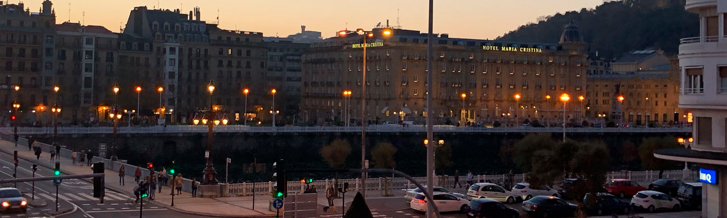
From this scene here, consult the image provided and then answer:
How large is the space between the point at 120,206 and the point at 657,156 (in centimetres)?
2787

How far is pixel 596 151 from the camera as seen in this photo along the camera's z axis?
42.2 metres

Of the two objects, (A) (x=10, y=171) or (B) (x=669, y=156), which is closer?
(B) (x=669, y=156)

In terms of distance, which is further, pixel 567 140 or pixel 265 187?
pixel 265 187

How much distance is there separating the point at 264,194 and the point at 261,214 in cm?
888

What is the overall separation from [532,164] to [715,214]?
911 cm

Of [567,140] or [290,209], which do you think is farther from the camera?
[567,140]

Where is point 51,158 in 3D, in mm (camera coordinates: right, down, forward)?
(-25179, 4001, 69750)

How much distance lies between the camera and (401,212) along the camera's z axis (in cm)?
4608

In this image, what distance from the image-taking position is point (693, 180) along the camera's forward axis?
69015mm

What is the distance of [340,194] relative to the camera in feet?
177

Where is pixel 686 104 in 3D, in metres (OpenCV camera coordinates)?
(16.27, -0.23, 45.19)

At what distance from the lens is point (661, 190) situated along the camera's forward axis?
57450mm

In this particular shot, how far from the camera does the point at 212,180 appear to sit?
173 feet

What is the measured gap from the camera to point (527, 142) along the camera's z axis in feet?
262

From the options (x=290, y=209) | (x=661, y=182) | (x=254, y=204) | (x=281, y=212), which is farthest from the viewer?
(x=661, y=182)

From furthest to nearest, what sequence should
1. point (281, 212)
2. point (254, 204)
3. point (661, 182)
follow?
point (661, 182) → point (254, 204) → point (281, 212)

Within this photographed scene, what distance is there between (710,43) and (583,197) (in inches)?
379

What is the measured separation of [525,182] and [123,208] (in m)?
27.0

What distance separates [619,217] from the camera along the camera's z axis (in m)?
45.8

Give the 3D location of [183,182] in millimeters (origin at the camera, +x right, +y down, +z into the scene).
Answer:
(-11384, 4650, 55110)

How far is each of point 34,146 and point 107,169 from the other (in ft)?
33.3

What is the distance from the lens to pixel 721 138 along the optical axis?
43.0 m
